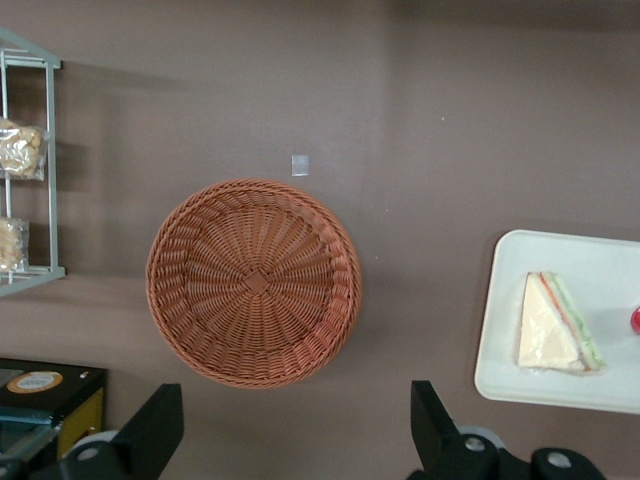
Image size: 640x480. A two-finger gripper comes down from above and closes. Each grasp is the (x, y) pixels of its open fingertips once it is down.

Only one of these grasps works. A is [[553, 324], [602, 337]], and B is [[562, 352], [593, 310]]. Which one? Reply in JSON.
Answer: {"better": "A", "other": "finger_hits_object"}

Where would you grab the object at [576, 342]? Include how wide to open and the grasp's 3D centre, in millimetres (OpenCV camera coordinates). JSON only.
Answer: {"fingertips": [[565, 372], [590, 323]], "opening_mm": 83, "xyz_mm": [382, 153, 576]}

